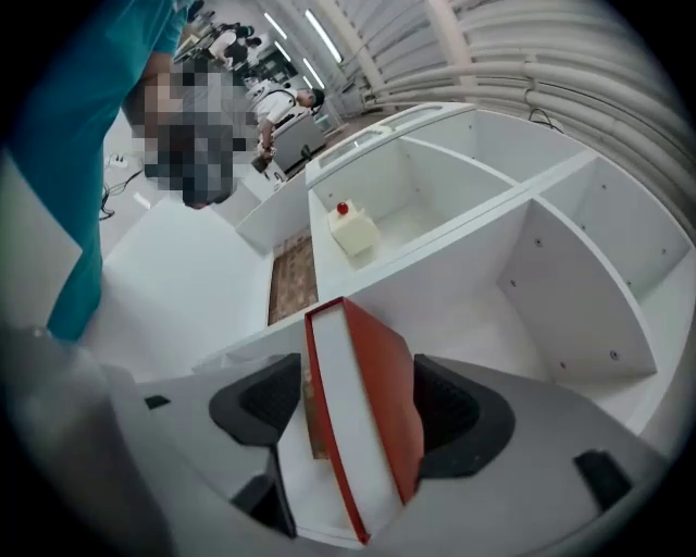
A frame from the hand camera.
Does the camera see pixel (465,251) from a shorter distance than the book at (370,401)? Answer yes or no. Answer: no
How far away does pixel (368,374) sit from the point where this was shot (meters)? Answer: 0.094
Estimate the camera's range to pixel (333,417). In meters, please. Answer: 0.079
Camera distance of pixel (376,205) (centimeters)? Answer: 55.7
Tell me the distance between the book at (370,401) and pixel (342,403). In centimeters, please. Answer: 1.7
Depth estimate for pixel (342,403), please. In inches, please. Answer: 3.2
